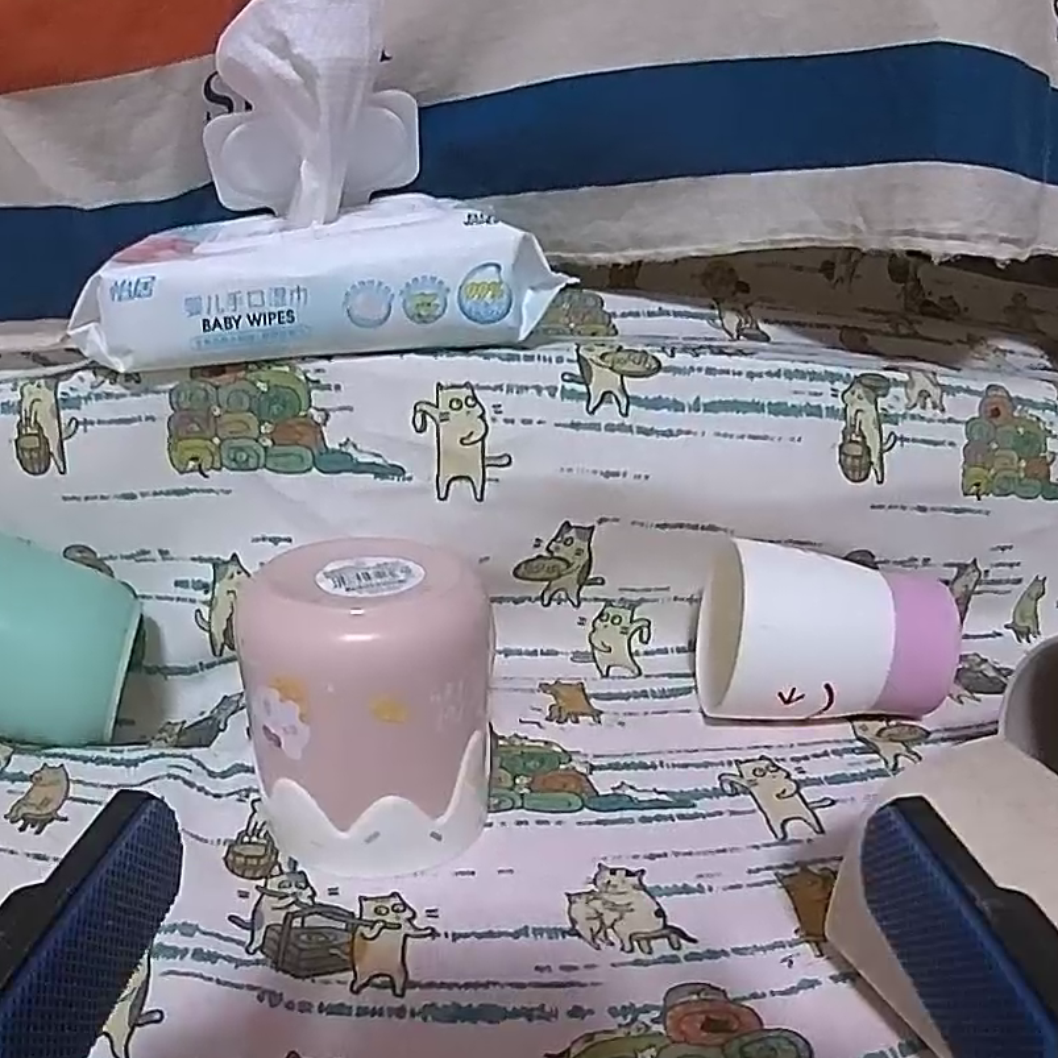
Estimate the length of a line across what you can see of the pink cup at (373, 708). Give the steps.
True span ≈ 7.5 cm
Edge pixels: (247, 708), (488, 708)
Span in the image = 488 - 247 = 241 px
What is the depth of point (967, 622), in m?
0.434
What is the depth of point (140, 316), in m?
0.307
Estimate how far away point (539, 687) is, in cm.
37.2
